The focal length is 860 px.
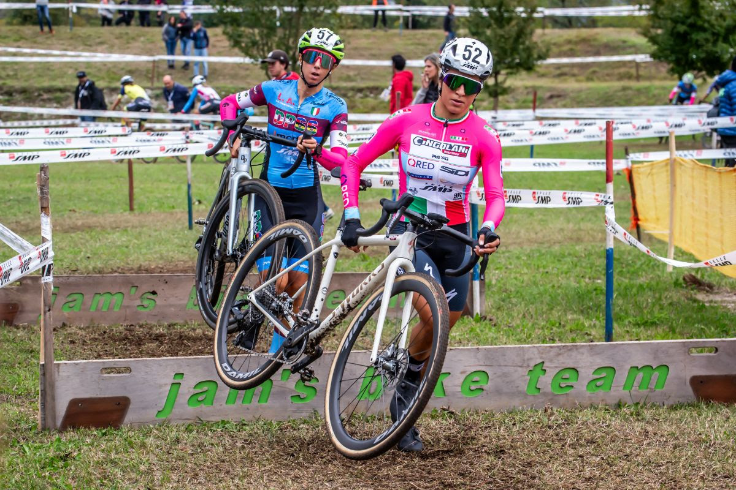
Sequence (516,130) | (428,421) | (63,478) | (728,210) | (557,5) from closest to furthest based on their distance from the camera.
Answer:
(63,478) < (428,421) < (728,210) < (516,130) < (557,5)

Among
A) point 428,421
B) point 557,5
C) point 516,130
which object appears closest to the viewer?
point 428,421

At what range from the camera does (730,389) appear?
6.13 m

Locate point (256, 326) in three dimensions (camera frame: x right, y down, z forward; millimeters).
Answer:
(-767, 564, 5906)

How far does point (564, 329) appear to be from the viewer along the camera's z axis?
8.18 metres

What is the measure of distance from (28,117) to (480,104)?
1750cm

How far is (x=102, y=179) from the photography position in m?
20.0

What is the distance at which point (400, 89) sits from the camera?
17750 millimetres

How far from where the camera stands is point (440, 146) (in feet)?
17.1

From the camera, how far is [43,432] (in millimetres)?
5422

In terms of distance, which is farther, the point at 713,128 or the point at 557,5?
the point at 557,5

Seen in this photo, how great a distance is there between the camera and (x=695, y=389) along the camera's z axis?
6.11m

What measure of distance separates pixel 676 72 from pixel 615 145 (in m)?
3.33

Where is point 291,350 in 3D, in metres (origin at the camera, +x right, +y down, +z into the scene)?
(-0.48, 0.66, 5.32)

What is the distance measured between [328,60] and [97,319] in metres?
3.74

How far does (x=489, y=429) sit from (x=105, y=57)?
1235 inches

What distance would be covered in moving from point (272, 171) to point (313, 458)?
97.3 inches

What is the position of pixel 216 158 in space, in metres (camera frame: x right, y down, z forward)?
(-4.11, -2.34, 23.27)

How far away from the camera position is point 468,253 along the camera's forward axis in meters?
5.43

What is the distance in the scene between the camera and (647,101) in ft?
106

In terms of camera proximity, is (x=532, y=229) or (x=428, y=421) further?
(x=532, y=229)

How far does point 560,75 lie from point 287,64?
105 feet

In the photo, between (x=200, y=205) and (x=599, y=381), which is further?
(x=200, y=205)
